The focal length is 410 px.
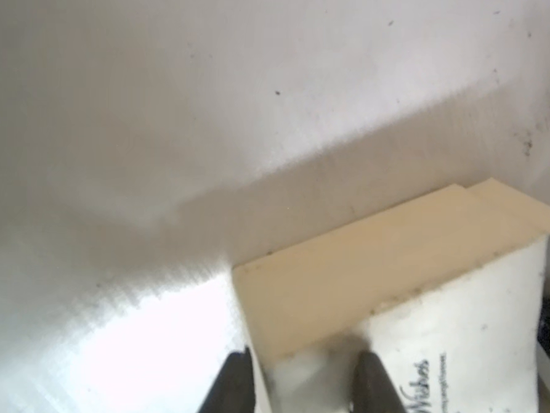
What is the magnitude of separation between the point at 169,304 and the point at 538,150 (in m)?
0.129

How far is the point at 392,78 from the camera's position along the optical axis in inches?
4.24

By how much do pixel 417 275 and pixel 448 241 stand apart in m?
0.014

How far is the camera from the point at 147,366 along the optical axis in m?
0.120

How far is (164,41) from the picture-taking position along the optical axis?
87mm

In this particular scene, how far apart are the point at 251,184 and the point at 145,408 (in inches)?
2.56

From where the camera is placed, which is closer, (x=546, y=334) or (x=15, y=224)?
(x=15, y=224)

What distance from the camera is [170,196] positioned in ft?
0.337

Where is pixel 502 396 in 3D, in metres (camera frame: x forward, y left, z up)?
(0.123, -0.065, -0.050)

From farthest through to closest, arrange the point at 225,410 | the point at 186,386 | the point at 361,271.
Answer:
1. the point at 186,386
2. the point at 361,271
3. the point at 225,410

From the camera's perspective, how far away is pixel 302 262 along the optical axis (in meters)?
0.111

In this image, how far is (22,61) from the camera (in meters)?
0.081

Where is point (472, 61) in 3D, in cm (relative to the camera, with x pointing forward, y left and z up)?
(11.5, -5.9, 4.0)

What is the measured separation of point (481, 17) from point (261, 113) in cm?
7.0

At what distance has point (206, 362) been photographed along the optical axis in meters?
0.126

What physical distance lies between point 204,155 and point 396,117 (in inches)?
2.14

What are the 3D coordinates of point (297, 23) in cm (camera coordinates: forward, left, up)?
(9.4, -0.5, 4.1)

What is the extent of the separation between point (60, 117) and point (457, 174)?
112 millimetres

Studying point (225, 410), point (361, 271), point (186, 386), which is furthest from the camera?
point (186, 386)

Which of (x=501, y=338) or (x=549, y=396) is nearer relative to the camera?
(x=501, y=338)

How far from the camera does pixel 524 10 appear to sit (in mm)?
114

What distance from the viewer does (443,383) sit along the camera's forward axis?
0.363 feet
